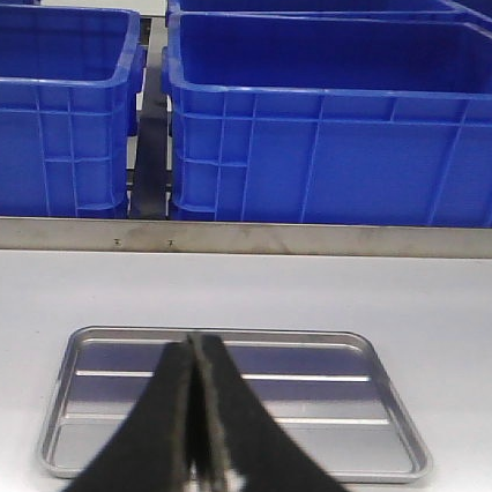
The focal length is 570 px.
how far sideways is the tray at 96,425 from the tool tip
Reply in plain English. The lateral offset of the tray at 96,425 from the gripper fingertips is 2.4 in to the left.
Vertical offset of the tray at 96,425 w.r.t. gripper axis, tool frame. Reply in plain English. In the eye-in-hand camera, the up/down gap between the gripper's aim and the tray at 96,425 is 7.1 in down.
